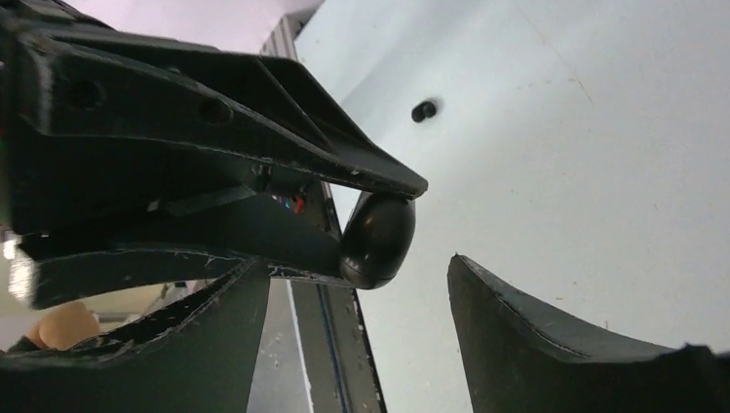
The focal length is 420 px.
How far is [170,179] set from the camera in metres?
0.143

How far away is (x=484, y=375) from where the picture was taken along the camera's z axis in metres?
0.106

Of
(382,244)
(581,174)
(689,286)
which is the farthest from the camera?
(581,174)

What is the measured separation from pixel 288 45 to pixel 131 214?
24.71 inches

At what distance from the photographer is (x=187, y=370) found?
3.04 inches

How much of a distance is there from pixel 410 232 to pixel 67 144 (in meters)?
0.109

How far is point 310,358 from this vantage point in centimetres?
53.6

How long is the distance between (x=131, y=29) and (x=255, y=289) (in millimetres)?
745

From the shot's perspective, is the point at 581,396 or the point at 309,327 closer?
the point at 581,396

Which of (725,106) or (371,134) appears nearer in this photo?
(725,106)

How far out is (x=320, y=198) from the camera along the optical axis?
22.12 inches

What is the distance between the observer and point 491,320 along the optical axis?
101 millimetres

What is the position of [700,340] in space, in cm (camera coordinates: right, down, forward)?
(20.8, 8.3, 25.8)

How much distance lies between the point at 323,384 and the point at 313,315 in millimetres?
86

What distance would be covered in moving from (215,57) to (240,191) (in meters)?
0.051

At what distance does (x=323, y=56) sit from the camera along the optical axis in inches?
24.33

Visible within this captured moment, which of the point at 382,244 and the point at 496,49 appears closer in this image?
the point at 382,244

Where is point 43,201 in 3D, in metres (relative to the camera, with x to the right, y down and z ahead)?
(-0.090, -0.002, 0.115)

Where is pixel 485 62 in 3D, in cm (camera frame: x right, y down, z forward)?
(11.6, -13.8, 40.5)

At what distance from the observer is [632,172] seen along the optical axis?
0.983ft

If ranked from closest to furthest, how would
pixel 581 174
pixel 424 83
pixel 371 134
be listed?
pixel 581 174 < pixel 424 83 < pixel 371 134

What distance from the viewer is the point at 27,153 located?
10.8cm

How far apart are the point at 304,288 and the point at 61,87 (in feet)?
1.608
